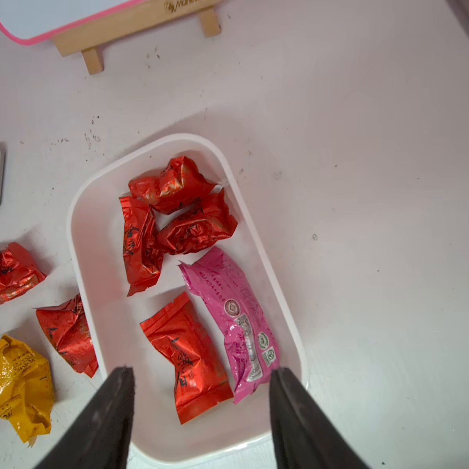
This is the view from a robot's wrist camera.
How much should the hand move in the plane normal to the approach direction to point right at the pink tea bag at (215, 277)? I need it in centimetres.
right by 0.4, down by 5.7

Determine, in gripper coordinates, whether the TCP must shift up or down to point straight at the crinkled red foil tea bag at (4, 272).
down

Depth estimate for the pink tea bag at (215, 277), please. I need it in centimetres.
24.7

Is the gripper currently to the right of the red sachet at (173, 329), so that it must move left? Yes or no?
Yes.

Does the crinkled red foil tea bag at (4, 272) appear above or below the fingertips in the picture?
Above.

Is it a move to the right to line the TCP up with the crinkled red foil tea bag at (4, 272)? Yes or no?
No.

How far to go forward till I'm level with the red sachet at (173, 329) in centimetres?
13.0

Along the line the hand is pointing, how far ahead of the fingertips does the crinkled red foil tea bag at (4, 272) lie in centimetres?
19.1

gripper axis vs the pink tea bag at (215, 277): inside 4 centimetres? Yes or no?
No.

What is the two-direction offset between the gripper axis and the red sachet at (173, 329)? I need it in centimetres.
left by 3.6, down by 10.6

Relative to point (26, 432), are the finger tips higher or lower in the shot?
Higher.

